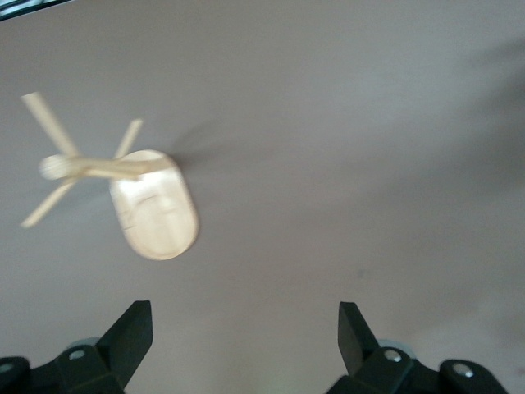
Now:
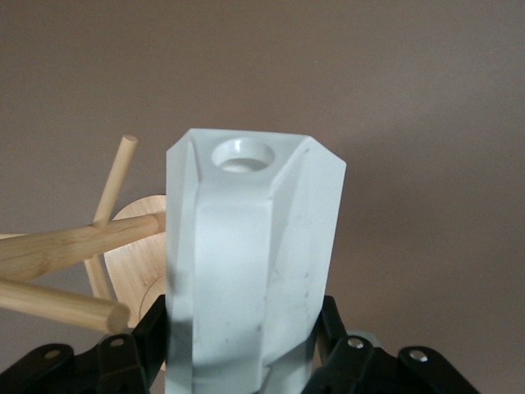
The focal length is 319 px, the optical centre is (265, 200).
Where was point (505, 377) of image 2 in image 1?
[344, 276]
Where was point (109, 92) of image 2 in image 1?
[119, 83]
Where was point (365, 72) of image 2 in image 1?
[279, 87]
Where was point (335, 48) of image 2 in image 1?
[262, 69]
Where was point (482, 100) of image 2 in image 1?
[349, 111]
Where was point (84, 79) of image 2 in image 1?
[103, 73]
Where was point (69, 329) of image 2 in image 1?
[86, 227]
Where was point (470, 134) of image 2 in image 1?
[340, 131]
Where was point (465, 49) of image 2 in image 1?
[342, 79]
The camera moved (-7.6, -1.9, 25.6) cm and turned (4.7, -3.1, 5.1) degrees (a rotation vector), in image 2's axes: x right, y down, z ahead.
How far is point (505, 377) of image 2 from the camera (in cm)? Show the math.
Same point in image 1: (344, 276)
Lens distortion: small
With the camera's turn undone = (344, 276) rotated by (-4.7, 3.1, -5.1) degrees = (373, 297)
Shift in x = 373 - 505 = -132 px
Pixels from centre = 373 - 265 = 108 px
Depth = (focal length · move right - pixels from centre · move ahead) / shift = (319 · (-7.6) - 108 · 25.6) / (-132) = (-2424.4 - 2764.8) / (-132) = -5189.2 / (-132) = 39.3 cm
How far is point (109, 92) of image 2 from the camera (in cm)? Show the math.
Same point in image 1: (119, 83)
Lens distortion: small
With the camera's turn undone = (119, 83) rotated by (-4.7, 3.1, -5.1) degrees = (134, 126)
Shift in y = 126 - 92 = 34 px
Pixels from centre = 126 - 200 = -74 px
Depth = (focal length · move down - pixels from centre · move ahead) / shift = (319 · (-1.9) - (-74) · 25.6) / 34 = (-606.1 - (-1894.4)) / 34 = 1288.3 / 34 = 37.9 cm
